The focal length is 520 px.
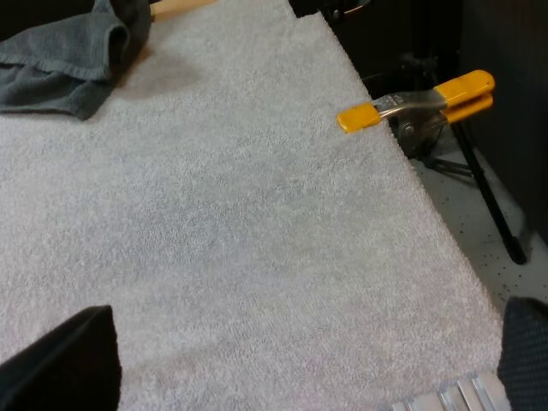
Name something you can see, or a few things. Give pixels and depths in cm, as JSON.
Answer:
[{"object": "crumpled towel", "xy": [60, 60], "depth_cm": 55.7}, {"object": "orange clamp", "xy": [419, 103], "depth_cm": 47.1}]

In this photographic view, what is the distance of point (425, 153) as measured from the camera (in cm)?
120.6

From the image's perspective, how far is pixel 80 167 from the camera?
0.482 m

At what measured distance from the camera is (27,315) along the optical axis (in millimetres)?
394

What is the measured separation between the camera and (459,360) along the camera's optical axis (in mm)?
314

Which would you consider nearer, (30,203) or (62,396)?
(62,396)

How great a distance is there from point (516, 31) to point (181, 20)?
1.655 ft

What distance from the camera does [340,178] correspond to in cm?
41.9

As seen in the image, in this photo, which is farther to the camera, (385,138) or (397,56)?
(397,56)

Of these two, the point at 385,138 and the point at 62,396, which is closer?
the point at 62,396

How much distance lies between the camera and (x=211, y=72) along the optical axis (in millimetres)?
535

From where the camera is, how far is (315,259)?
1.234 ft

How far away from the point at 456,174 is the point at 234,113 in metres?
0.800

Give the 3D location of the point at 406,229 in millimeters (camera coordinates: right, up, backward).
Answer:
(91, -12, -378)

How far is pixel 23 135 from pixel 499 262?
2.794ft

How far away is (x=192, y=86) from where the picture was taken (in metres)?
0.525

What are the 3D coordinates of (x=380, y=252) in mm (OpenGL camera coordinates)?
(71, -28, -370)

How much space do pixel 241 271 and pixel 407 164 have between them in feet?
0.517
